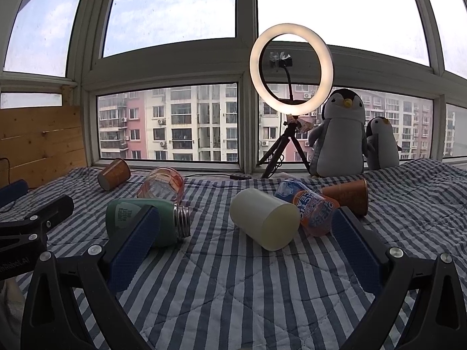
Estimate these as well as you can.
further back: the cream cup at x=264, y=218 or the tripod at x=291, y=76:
the tripod
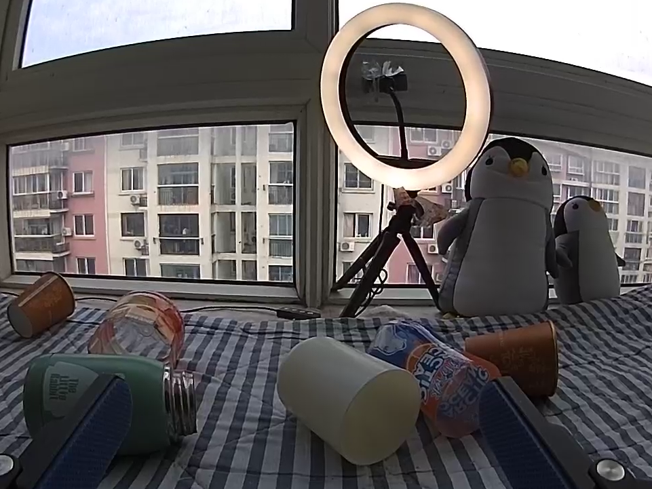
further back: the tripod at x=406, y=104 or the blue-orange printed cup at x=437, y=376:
the tripod
